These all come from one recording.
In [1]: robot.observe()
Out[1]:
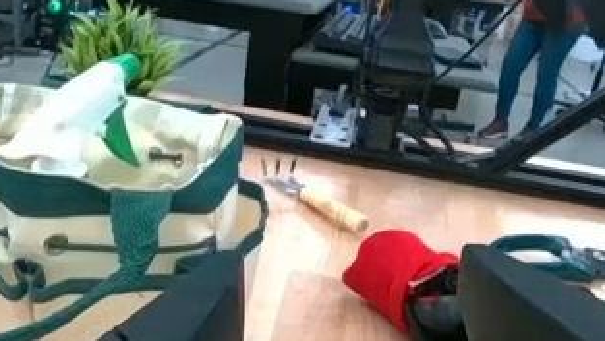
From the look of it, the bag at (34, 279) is 263 millimetres from the camera.
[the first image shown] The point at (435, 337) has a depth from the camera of 387 millimetres.
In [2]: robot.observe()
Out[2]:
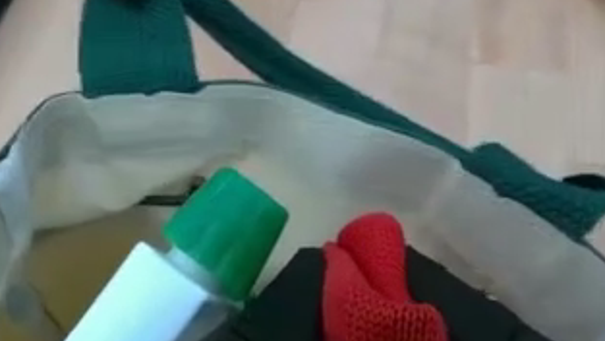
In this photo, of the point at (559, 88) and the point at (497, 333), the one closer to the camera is the point at (497, 333).
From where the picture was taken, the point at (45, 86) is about 311 millimetres away.
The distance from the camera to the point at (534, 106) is 301 millimetres.
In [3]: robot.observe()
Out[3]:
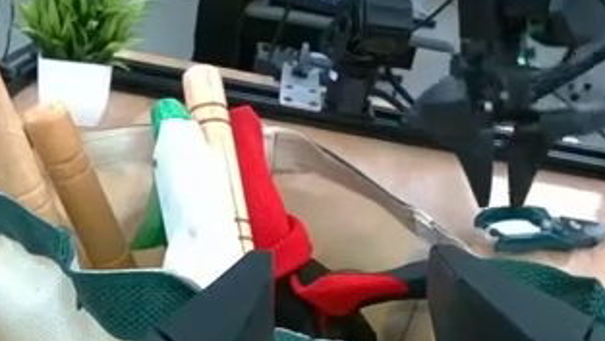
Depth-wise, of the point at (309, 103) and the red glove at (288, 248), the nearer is the red glove at (288, 248).
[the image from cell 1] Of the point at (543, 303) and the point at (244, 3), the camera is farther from the point at (244, 3).
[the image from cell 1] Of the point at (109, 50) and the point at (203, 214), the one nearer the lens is the point at (203, 214).
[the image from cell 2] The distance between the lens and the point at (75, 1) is 340 millimetres.
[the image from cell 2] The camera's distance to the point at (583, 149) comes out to 288 millimetres.
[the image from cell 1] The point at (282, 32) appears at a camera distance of 1063 millimetres.
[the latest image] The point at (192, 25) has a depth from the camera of 1068 millimetres.
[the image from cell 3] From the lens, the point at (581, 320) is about 76 millimetres away.
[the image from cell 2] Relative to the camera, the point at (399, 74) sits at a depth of 311 millimetres.
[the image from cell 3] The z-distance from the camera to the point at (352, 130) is 738 millimetres.
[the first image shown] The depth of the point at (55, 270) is 263 millimetres.
